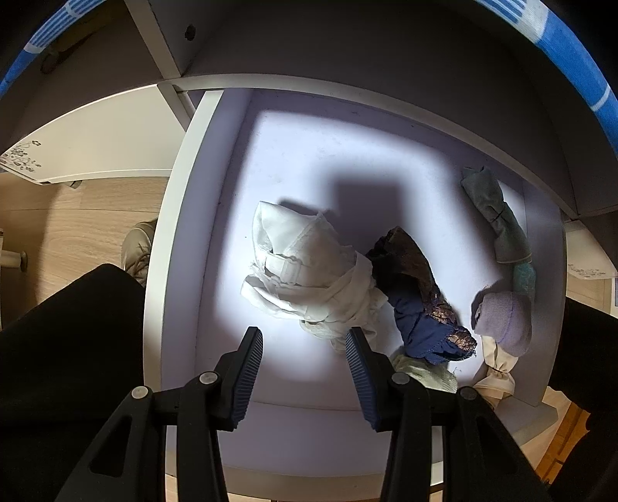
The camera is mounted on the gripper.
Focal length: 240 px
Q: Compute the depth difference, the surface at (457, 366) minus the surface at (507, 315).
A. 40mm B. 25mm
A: A
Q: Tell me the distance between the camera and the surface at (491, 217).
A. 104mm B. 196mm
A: B
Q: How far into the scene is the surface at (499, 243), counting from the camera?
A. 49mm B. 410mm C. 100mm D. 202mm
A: D
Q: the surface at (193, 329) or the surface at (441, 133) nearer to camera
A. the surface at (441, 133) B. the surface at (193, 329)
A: B
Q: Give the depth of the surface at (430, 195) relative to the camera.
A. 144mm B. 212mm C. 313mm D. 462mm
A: B
